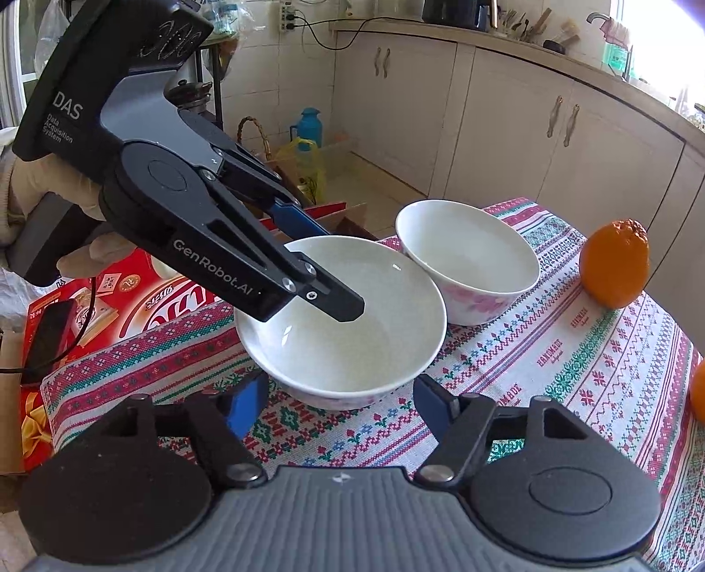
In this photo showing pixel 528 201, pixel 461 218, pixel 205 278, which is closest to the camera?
pixel 205 278

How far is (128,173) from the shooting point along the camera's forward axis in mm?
82

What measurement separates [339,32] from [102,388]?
69.04 inches

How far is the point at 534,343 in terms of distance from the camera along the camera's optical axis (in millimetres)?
226

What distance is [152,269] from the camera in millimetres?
461

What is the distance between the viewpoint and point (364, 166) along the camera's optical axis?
1557 mm

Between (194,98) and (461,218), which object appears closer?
(461,218)

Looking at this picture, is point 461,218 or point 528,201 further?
point 528,201

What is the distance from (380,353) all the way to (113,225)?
14.7 cm

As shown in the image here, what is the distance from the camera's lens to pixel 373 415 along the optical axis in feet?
0.599

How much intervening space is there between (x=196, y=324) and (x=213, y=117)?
1211mm

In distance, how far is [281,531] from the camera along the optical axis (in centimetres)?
4.0

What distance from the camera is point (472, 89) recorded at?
0.896 meters

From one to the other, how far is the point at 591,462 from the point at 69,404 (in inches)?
10.25

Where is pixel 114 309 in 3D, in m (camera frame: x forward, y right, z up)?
(0.399, -0.332, -0.010)

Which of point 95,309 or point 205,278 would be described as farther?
point 95,309

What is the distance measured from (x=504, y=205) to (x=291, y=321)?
33.5cm

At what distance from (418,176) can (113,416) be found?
4.684 ft

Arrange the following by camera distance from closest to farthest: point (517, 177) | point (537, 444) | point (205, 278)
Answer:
point (537, 444) → point (205, 278) → point (517, 177)

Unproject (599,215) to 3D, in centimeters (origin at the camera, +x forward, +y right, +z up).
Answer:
(71.9, 76.1, 25.5)

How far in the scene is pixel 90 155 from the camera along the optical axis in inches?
3.39

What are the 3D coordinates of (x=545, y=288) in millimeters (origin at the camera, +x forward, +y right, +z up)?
(272, 196, 13)

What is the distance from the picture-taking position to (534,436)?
0.208 ft
